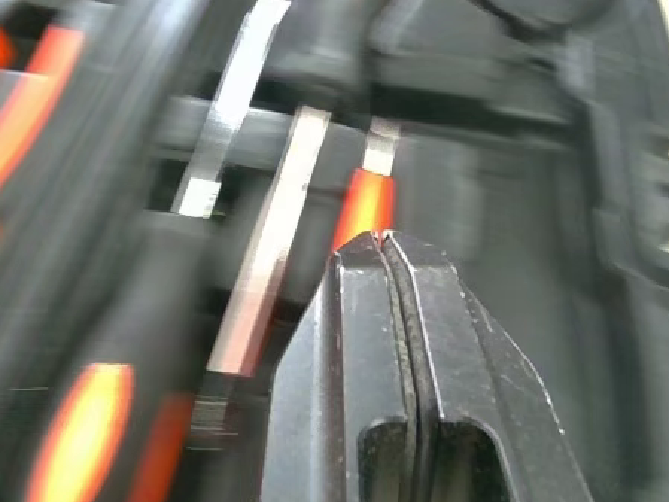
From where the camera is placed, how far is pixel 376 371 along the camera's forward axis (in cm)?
6.4

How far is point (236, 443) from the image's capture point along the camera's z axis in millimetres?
132

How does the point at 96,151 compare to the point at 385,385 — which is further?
the point at 96,151

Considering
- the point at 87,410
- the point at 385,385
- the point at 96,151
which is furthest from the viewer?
the point at 96,151

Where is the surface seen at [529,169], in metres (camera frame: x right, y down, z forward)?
(0.058, -0.024, 0.173)

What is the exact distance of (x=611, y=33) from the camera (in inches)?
6.95

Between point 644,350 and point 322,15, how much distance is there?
129 mm

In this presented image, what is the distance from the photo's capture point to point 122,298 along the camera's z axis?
0.436 feet

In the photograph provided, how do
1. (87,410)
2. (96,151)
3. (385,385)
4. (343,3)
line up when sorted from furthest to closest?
1. (343,3)
2. (96,151)
3. (87,410)
4. (385,385)

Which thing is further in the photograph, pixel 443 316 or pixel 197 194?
pixel 197 194

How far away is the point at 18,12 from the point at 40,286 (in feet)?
0.359

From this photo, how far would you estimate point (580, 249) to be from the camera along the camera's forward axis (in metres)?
0.157

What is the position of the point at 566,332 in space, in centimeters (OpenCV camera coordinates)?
(5.8, 2.0, 14.9)

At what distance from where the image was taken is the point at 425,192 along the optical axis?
0.483 feet

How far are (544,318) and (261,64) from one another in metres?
0.109

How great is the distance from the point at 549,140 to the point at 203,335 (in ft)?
0.378

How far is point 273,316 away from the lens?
14.1 cm

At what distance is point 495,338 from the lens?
0.070 metres

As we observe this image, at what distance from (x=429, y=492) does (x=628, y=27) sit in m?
0.168

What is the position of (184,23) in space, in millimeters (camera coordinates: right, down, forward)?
(-45, -68, 171)

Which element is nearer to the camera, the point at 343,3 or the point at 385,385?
the point at 385,385

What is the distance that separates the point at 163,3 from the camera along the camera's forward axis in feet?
0.575
